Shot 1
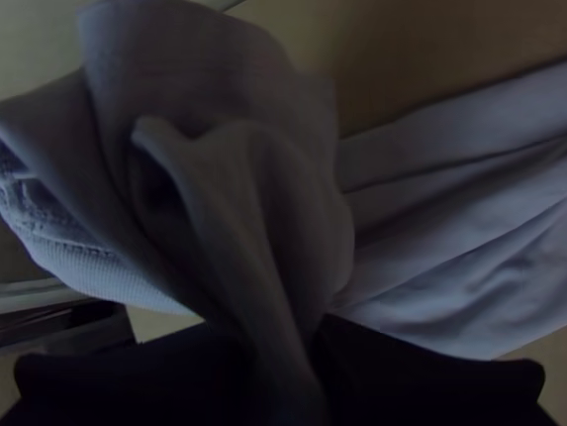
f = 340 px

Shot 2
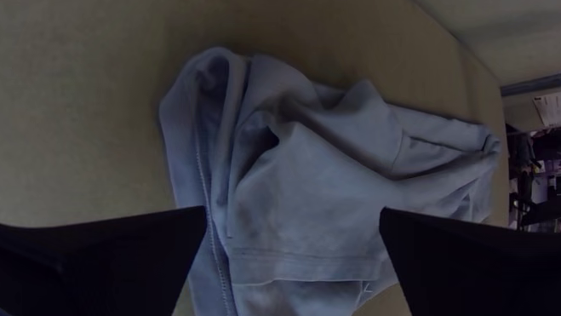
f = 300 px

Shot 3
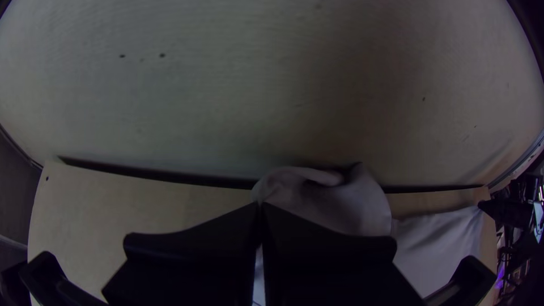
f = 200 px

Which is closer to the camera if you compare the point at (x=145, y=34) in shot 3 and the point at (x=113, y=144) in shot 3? The point at (x=145, y=34) in shot 3.
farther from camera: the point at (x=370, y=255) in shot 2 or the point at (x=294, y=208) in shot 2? The point at (x=370, y=255) in shot 2.
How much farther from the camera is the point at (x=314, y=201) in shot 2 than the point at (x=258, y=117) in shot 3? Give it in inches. 2.5 inches.
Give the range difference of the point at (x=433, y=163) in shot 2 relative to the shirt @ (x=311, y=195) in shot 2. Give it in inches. Around 5.4 inches.
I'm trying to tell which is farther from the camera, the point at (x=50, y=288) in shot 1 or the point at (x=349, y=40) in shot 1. The point at (x=50, y=288) in shot 1.
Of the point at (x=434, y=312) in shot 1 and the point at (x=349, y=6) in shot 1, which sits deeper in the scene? The point at (x=349, y=6) in shot 1.
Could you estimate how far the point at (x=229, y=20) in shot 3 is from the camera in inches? Around 3.1 inches.
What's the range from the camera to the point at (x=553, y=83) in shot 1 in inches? Around 7.9 inches.
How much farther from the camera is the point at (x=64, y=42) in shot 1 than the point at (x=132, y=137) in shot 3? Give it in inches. 4.9 inches.
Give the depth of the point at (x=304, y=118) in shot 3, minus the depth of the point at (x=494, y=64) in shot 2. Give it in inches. -19.0 inches.
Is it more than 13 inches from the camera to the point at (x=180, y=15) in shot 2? No.
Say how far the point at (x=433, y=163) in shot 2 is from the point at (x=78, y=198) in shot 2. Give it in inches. Around 14.6 inches.
